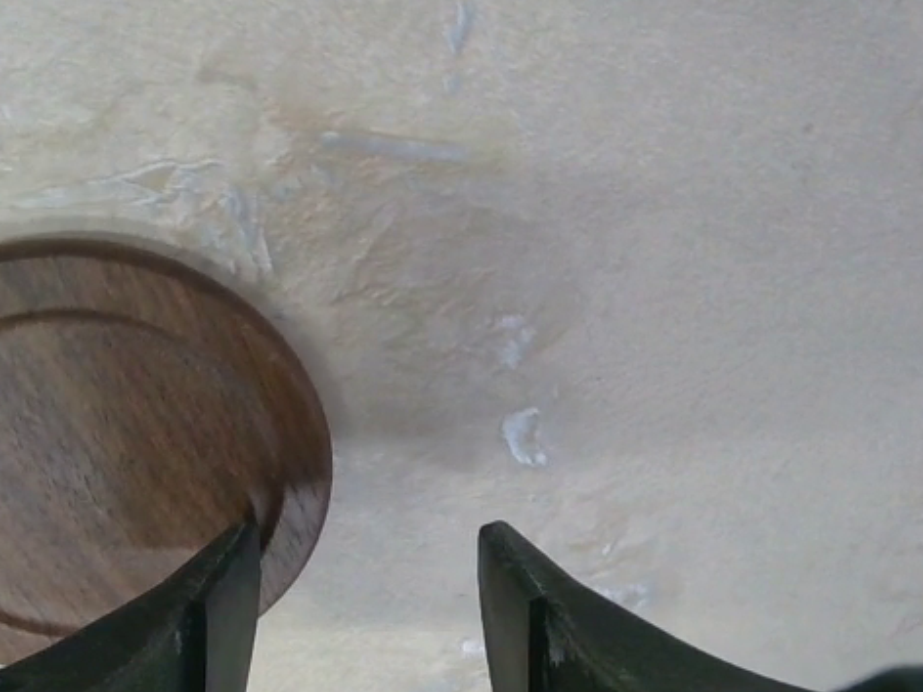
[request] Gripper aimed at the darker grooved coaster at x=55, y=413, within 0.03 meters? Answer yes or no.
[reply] no
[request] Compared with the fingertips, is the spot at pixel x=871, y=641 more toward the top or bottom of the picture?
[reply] The spot at pixel x=871, y=641 is nearer the bottom of the picture than the fingertips.
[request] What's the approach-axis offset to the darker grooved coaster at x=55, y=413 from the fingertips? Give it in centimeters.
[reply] Roughly 0.7 centimeters ahead of the tips.
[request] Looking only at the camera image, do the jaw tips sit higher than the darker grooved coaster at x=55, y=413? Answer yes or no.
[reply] No.
